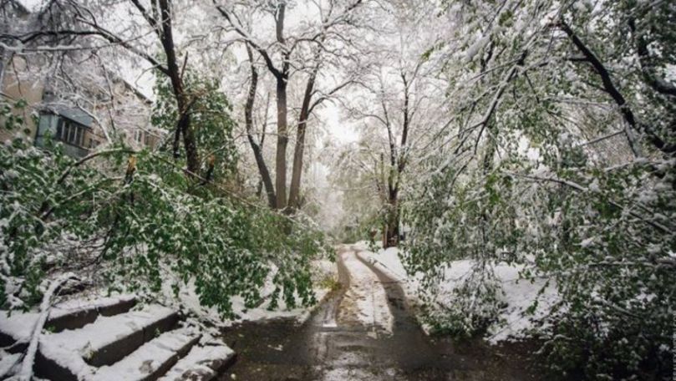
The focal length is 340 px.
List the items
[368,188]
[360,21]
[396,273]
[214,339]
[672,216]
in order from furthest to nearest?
[368,188] → [396,273] → [360,21] → [214,339] → [672,216]

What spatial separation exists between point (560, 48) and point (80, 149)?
22748 mm

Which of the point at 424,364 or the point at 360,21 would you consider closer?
the point at 424,364

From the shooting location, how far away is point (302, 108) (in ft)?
39.9

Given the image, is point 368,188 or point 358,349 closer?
point 358,349

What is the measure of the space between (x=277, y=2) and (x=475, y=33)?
7751mm

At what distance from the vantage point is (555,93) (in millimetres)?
4160

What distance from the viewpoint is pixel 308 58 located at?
38.0ft

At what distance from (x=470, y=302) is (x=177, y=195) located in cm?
482

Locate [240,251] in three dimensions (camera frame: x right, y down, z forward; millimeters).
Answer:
(-1473, 925, 5113)

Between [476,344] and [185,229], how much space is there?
5.25 metres

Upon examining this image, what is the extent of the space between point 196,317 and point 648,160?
22.3 ft

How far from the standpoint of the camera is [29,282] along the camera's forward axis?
2.85 meters

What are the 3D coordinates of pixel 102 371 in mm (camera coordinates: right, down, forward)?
(-2534, 1945, 3648)

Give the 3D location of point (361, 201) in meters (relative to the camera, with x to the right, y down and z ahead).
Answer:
(2.11, 1.02, 30.55)

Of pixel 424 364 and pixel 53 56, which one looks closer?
pixel 424 364

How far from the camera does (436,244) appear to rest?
5.37m

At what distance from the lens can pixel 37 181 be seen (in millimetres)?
2859

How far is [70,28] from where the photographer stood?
22.6 ft

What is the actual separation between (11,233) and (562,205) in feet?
18.1

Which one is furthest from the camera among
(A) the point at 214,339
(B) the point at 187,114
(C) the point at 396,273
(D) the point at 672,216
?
(C) the point at 396,273

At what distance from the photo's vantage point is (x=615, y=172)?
336 centimetres

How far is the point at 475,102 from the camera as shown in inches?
185
